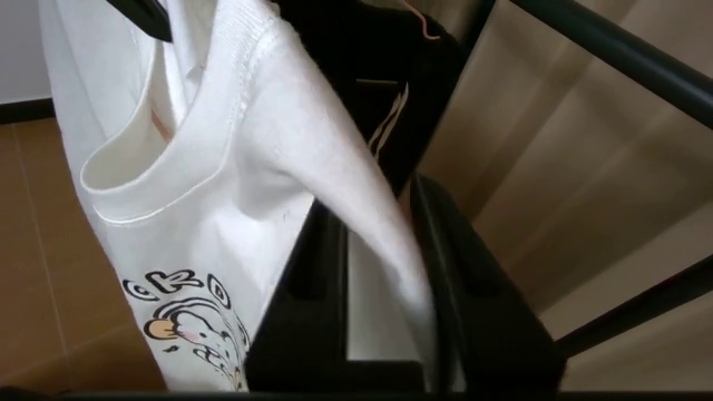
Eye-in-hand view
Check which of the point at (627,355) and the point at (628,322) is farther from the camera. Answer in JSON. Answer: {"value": "point at (627,355)"}
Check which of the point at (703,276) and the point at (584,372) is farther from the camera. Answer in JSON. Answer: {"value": "point at (584,372)"}
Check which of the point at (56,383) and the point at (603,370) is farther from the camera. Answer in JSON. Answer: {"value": "point at (56,383)"}
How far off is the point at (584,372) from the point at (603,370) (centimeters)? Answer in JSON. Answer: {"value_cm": 4.0}
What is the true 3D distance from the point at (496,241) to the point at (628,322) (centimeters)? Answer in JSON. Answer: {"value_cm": 38.6}
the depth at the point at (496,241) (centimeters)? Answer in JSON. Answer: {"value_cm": 66.5}
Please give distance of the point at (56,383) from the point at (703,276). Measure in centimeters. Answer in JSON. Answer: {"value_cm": 132.0}
